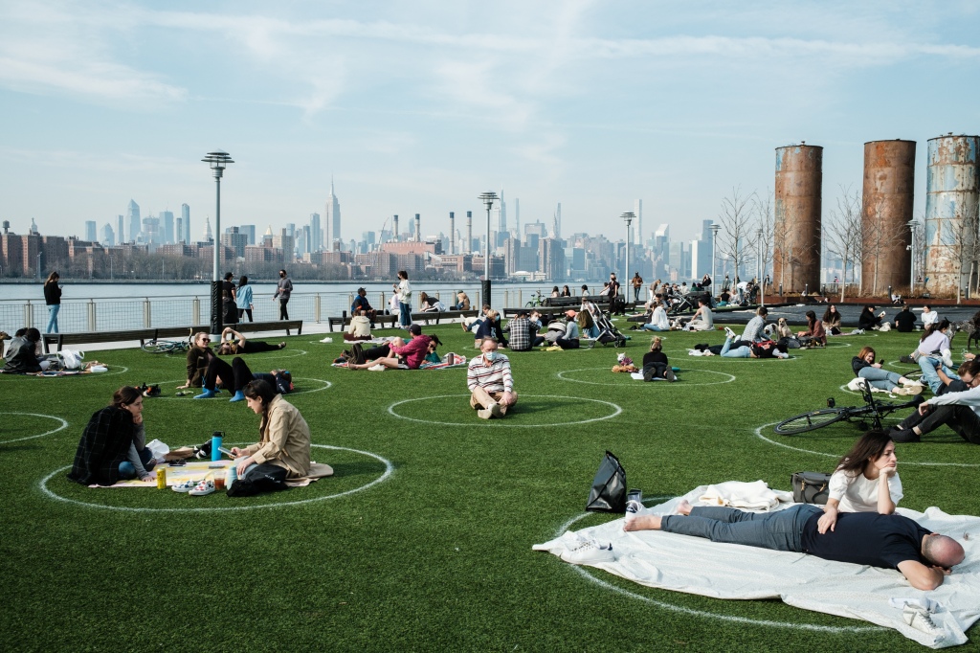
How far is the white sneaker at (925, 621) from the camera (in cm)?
575.4
